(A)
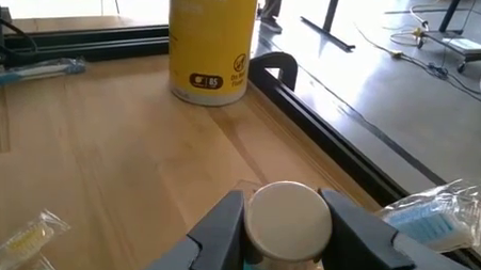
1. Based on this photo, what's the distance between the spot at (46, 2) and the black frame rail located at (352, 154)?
341.8 cm
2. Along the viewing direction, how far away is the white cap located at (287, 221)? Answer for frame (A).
8.4 cm
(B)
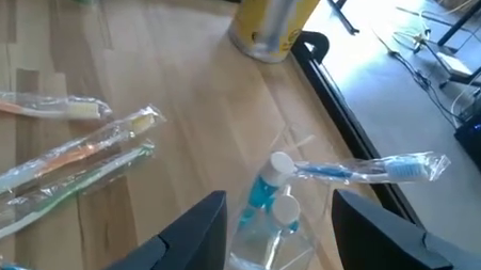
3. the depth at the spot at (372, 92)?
248.0 cm
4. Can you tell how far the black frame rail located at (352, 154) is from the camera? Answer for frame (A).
37.3 cm
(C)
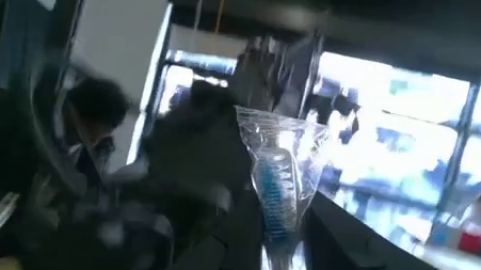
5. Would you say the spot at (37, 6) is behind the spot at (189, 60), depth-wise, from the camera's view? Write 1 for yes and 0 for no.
0
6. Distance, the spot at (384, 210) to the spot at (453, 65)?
137.6 cm
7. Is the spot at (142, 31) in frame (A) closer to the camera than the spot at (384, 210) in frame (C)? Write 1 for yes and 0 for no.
1
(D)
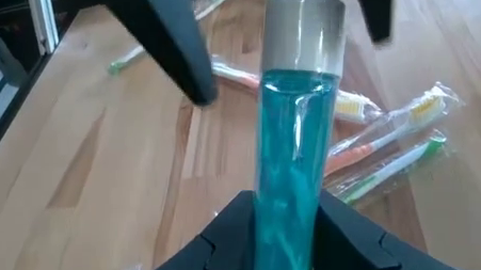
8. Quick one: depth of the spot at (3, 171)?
35.6 cm
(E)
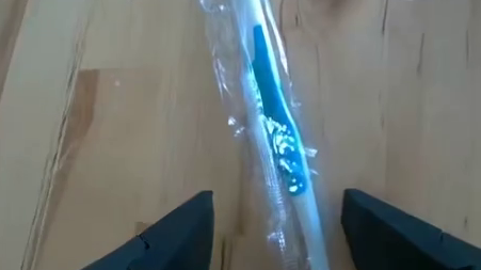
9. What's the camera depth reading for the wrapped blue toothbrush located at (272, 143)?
11.5 cm
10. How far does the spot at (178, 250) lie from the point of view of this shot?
6.8 cm
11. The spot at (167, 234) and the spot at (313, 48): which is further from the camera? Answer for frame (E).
the spot at (313, 48)
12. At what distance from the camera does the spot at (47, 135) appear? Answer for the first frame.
36.5 cm
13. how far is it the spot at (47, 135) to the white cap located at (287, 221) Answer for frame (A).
35.3 cm
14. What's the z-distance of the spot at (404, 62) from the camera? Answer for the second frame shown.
303.4 cm
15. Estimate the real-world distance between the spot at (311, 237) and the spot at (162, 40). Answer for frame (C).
292.0 cm
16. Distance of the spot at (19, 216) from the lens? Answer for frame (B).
26.6 cm
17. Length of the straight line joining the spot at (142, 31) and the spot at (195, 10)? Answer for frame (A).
21.7 cm
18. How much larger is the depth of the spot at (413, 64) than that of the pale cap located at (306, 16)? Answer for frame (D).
21.7 cm
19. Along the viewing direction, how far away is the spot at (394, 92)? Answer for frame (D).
28.8 cm
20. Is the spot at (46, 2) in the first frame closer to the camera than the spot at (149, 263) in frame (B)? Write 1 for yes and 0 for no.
0
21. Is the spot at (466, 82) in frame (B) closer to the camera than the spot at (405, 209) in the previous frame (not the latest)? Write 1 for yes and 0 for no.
0
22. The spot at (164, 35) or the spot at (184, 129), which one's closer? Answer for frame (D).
the spot at (164, 35)
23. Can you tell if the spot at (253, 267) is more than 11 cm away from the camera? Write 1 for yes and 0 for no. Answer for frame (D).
0
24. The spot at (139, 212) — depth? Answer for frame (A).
29.9 cm
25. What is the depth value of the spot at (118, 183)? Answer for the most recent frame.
13.4 cm
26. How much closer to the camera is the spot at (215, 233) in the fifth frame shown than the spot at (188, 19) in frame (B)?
42.2 cm
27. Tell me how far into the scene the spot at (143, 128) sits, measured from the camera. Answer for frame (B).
36.3 cm
